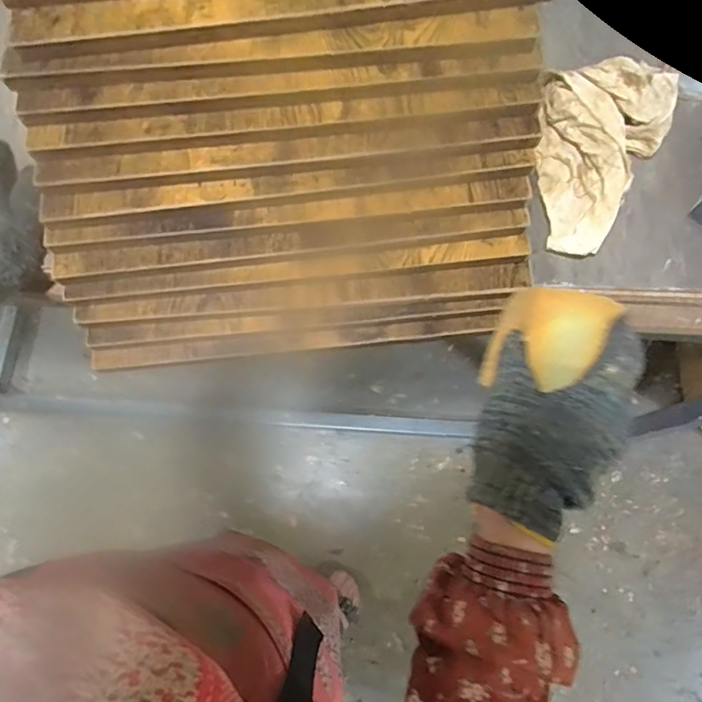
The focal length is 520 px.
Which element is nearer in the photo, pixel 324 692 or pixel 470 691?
pixel 470 691

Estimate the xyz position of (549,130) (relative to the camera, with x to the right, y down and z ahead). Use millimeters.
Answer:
(169, -188, 447)

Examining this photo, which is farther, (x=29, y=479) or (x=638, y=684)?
(x=29, y=479)

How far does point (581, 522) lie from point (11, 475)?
1353 mm

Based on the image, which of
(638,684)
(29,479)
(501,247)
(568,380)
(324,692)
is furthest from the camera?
(29,479)

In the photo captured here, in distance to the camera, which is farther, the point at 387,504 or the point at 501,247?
the point at 387,504

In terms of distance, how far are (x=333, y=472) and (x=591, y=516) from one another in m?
0.586

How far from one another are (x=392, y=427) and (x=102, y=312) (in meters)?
0.926

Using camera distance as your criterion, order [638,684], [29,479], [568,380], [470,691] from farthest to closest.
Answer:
[29,479] > [638,684] > [568,380] > [470,691]

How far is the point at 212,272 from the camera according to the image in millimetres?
368

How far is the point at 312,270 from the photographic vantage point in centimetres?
36.9

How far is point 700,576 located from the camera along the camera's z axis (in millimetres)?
1136

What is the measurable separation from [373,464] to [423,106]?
98.1 centimetres

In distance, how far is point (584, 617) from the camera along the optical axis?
3.617 feet

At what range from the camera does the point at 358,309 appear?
14.96 inches

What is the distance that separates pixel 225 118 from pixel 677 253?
0.363 metres

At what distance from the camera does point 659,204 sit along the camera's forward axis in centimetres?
43.3

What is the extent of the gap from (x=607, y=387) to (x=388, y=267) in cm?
16.0

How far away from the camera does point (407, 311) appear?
1.257ft

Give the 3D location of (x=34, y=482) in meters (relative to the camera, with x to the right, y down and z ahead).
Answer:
(-0.776, 0.323, 1.283)

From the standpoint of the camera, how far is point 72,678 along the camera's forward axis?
21.2 cm

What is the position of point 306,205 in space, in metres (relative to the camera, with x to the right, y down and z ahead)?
(-0.030, -0.098, 0.353)

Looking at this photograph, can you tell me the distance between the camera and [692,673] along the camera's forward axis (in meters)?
1.090
